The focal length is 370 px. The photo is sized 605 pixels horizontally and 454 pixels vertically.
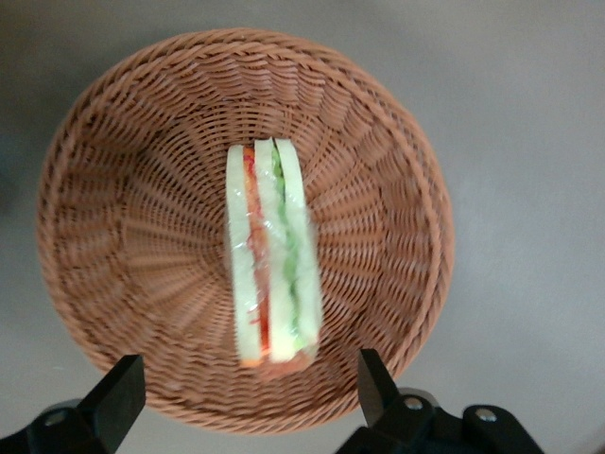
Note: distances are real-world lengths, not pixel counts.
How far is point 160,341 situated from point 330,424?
0.178 metres

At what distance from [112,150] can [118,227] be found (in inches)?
2.55

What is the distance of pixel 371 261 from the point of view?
29.5cm

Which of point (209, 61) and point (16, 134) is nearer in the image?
point (209, 61)

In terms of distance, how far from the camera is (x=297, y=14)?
0.268 m

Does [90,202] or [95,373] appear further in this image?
[95,373]

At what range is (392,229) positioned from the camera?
11.28 inches

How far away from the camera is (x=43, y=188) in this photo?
9.84 inches

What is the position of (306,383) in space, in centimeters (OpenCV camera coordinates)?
(0.1, 12.4, 29.8)

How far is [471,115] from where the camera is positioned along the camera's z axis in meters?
0.281

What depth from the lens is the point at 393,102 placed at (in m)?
0.228

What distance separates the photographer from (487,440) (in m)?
0.090

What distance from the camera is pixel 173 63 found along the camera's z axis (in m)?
0.231

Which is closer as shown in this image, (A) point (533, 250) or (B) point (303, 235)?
(B) point (303, 235)

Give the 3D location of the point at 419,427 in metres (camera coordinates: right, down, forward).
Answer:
(0.030, 0.052, 0.096)

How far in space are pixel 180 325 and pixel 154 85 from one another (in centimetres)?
19.2

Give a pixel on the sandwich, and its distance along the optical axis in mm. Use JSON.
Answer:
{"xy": [272, 254], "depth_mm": 206}

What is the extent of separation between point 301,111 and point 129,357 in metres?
0.199
